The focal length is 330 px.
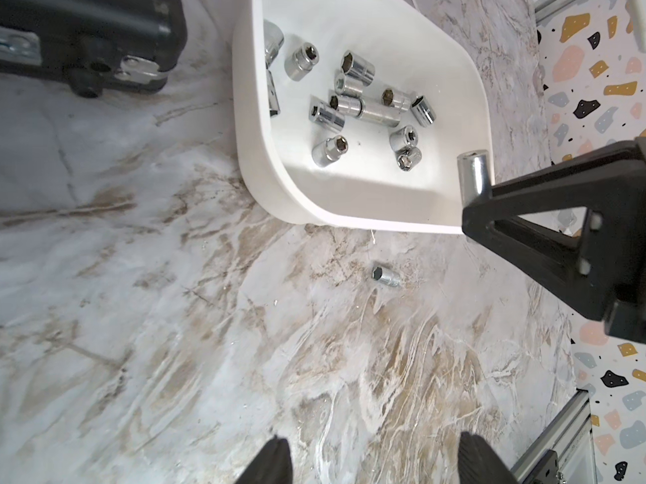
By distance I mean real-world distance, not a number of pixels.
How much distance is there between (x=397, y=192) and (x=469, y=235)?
6.13 inches

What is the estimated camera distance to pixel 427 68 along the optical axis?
317mm

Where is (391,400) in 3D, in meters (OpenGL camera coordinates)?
(0.063, -0.135, -0.290)

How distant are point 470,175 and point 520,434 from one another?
0.427 meters

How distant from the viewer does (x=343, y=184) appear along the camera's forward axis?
28.5 centimetres

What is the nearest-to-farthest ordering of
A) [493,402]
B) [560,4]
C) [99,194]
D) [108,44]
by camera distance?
[108,44]
[99,194]
[493,402]
[560,4]

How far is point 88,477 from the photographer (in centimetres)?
17.7

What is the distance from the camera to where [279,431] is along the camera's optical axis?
0.758 feet

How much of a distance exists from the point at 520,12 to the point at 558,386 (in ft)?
1.984

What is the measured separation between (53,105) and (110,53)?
55 millimetres

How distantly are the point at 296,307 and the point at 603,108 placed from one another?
0.671 metres

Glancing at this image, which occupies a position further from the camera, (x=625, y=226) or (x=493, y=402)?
(x=493, y=402)

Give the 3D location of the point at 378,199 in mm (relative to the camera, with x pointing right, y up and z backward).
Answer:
(52, 36, -304)

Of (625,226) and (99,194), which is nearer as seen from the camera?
(625,226)

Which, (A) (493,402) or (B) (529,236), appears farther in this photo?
(A) (493,402)

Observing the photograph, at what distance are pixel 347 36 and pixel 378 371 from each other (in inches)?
10.35

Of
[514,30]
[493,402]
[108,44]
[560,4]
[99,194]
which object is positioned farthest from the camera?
[560,4]

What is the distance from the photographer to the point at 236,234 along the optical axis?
0.233m

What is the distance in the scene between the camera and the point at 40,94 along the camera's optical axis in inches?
7.50

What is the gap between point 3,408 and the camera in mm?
167

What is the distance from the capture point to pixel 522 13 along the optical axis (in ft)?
1.822

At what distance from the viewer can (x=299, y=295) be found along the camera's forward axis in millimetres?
252

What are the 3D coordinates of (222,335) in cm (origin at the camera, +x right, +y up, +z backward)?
(-6.0, -5.6, -22.0)
